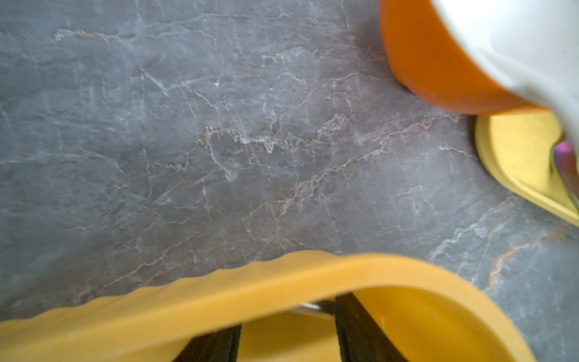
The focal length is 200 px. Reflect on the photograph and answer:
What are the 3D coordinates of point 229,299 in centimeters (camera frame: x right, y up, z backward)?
(-2.1, -4.0, -7.3)

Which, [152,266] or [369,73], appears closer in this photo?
[152,266]

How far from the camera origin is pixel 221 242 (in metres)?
0.102

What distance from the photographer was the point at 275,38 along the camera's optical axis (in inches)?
4.57

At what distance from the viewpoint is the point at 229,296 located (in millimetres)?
74

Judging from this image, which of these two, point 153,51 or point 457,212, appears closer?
point 153,51

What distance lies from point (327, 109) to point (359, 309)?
0.311 feet

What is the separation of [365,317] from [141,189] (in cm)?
10.9

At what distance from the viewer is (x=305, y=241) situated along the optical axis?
4.32 inches

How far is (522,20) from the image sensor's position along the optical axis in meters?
0.111

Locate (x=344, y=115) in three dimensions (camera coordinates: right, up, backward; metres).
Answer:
(0.034, 0.038, -0.120)

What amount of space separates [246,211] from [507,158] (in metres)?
0.172

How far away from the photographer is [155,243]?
0.096 metres

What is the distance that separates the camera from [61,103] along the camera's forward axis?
0.094 meters

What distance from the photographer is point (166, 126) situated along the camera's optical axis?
0.333 feet

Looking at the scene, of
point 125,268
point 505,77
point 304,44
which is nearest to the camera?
point 505,77

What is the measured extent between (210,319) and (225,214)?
4.4 cm
